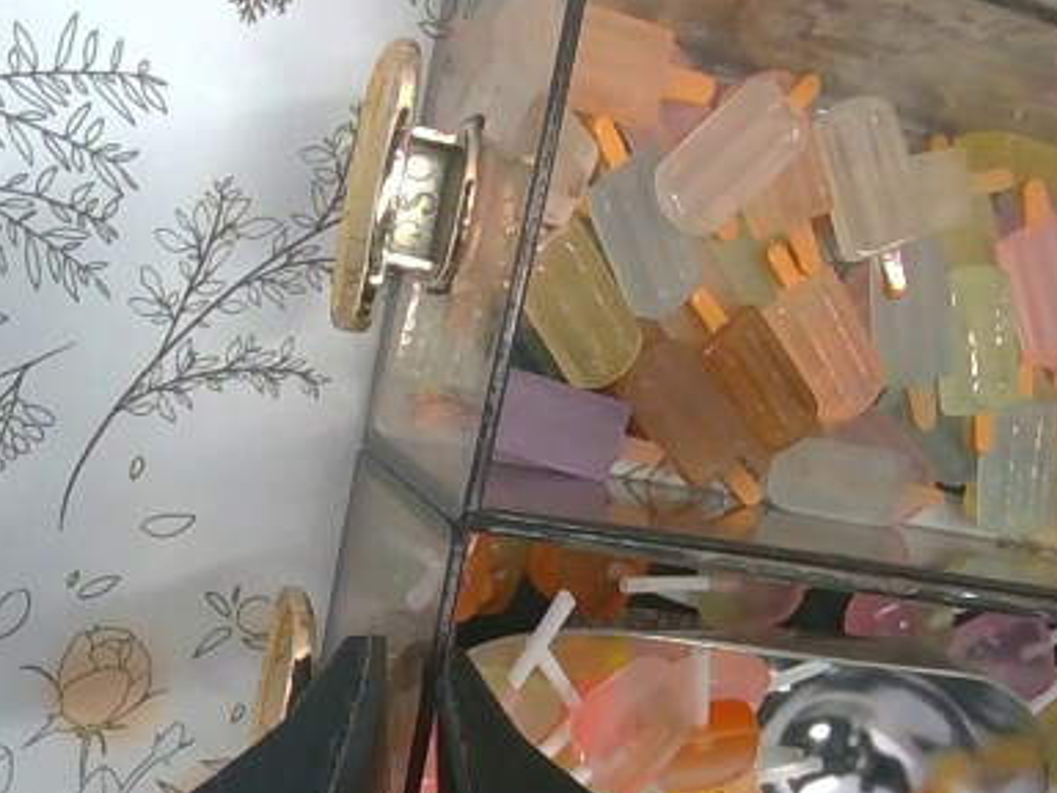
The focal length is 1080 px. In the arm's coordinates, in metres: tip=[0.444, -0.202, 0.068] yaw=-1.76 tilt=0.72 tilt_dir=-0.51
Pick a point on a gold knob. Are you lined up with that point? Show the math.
Gold knob: at (417, 174)
Where the gripper would land if it went straight down: (404, 663)
Offset right in the image ≈ 0.008 m
Offset up in the image ≈ 0.069 m
Image right, in the arm's axes = (cos(yaw), sin(yaw)) = (cos(-1.76), sin(-1.76)) = (-0.188, -0.982)
Image up, in the arm's axes = (-sin(yaw), cos(yaw)) = (0.982, -0.188)
Move = offset right × image right + offset up × image up = 0.008 × (-0.188, -0.982) + 0.069 × (0.982, -0.188) = (0.066, -0.021) m
Target = tip + move = (0.444, -0.202) + (0.066, -0.021) = (0.510, -0.223) m
Length of the move = √(0.066² + (-0.021)²) = 0.069 m
Lined up (within 0.02 m)? 0.069 ≥ 0.02, so no
